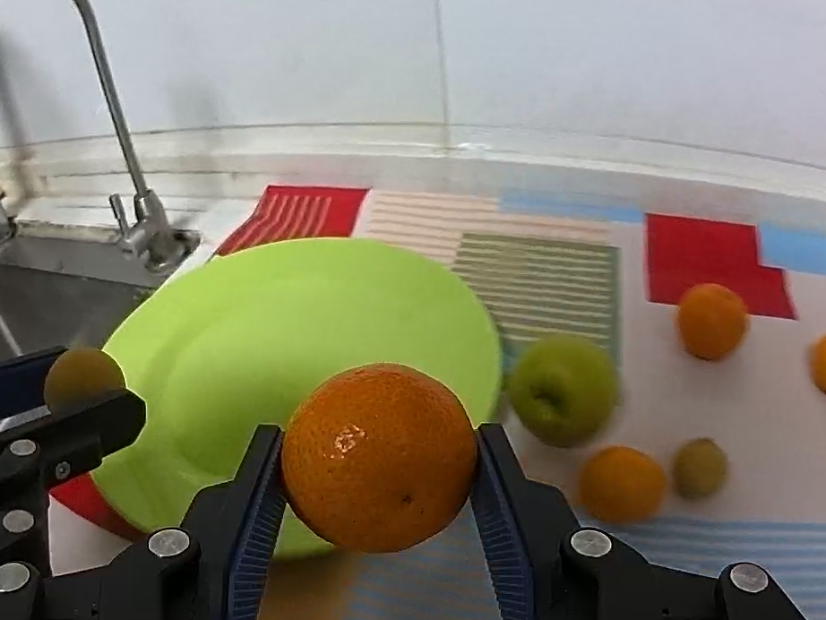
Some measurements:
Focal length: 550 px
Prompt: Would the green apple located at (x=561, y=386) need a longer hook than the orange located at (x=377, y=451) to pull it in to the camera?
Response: yes

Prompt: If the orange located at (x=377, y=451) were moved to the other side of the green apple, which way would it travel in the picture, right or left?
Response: right

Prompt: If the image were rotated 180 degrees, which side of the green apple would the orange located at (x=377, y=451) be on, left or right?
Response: right

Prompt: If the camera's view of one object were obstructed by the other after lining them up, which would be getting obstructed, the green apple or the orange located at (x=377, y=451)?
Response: the green apple

